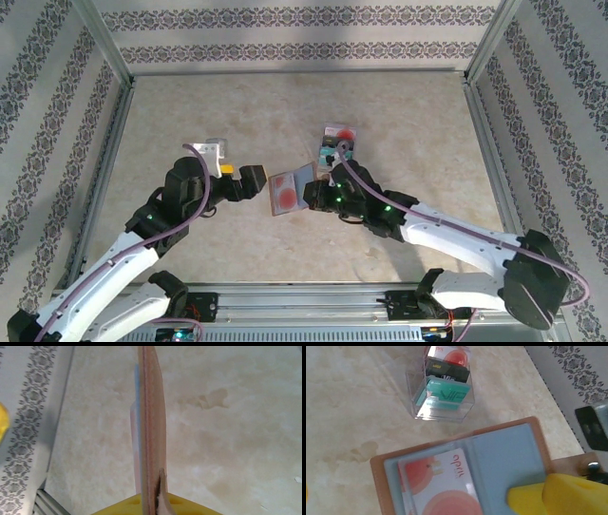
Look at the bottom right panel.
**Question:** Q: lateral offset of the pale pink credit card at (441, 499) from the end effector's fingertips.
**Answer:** 1.5 centimetres right

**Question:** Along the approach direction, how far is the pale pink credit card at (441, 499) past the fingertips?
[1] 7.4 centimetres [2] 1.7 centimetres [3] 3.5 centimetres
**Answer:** [1]

